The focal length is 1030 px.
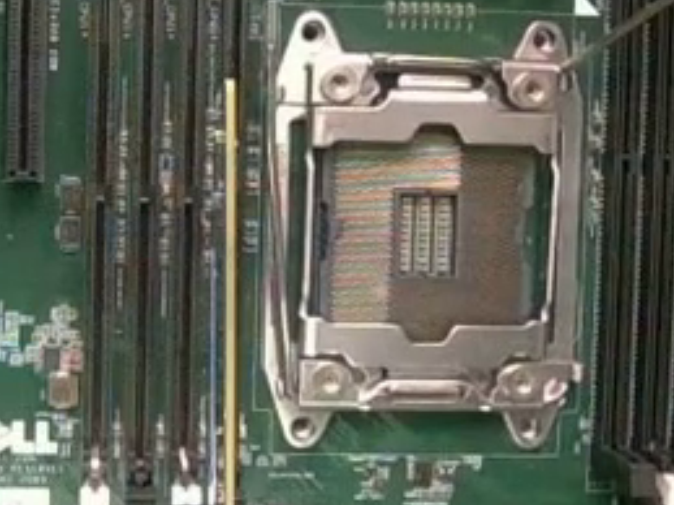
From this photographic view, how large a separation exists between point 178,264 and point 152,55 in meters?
0.049

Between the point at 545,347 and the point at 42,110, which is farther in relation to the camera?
the point at 545,347

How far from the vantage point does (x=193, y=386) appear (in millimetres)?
241

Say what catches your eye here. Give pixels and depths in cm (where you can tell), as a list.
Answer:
- empty CPU socket (422, 232): 25.3 cm
- ram (232, 321)

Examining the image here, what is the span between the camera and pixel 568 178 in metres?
0.261

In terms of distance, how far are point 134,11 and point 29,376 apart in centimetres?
8.9

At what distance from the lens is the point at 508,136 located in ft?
0.816

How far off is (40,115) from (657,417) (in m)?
0.166

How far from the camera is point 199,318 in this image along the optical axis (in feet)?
0.789

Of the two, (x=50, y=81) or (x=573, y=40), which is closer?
(x=50, y=81)

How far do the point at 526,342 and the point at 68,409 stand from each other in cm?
11.0

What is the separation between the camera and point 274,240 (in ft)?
0.796

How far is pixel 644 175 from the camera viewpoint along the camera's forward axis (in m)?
0.265

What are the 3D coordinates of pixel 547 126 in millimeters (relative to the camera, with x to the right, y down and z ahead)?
(48, -30, 251)

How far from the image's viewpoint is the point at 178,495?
237 mm

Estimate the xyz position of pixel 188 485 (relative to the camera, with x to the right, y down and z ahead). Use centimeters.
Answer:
(-3.5, 5.4, 23.8)

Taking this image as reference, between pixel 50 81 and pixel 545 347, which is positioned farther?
pixel 545 347

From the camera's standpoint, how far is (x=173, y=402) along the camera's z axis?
240 millimetres
